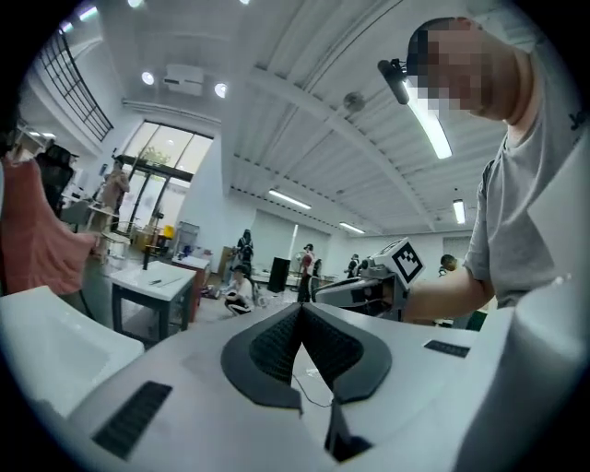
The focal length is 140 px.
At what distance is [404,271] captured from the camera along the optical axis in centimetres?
18.5

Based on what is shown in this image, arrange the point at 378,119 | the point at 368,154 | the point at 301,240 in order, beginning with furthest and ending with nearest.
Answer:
1. the point at 301,240
2. the point at 368,154
3. the point at 378,119

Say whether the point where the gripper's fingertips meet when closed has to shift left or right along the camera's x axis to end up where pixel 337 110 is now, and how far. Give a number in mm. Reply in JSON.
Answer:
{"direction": "right", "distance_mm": 430}

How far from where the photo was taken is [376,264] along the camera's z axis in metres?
0.226

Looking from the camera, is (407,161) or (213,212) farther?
(213,212)

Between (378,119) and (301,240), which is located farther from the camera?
(301,240)

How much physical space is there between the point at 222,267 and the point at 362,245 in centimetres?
494.8

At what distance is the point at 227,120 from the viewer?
1.456 m

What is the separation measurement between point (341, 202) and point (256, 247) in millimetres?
3073

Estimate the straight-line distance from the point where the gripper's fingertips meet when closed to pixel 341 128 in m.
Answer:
1.913

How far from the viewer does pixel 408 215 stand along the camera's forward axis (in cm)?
337.1

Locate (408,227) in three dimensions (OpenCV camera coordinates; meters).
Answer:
(3.634, -0.316, 3.946)

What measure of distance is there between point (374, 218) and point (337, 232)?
6.736ft

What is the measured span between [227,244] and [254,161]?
2709mm

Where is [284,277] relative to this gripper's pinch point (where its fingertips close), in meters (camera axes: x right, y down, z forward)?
(-0.433, 1.164, 4.029)

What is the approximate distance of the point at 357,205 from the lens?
367.6 centimetres

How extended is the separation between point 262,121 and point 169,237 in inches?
155.15

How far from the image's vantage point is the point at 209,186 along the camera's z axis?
392.6 centimetres

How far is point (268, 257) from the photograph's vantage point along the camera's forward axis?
4.829m

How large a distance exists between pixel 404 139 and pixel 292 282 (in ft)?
16.091

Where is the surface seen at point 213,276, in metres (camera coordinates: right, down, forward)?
(-2.458, 1.139, 3.632)

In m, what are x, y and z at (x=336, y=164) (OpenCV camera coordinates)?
(0.688, -1.297, 2.314)

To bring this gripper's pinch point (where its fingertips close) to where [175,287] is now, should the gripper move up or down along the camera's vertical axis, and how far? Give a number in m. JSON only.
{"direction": "down", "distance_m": 0.271}

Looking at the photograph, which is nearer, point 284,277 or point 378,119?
point 378,119

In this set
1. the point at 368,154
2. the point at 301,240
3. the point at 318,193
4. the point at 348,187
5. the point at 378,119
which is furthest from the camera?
the point at 301,240

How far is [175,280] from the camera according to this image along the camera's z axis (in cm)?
79.4

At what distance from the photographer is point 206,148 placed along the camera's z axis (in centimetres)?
403.0
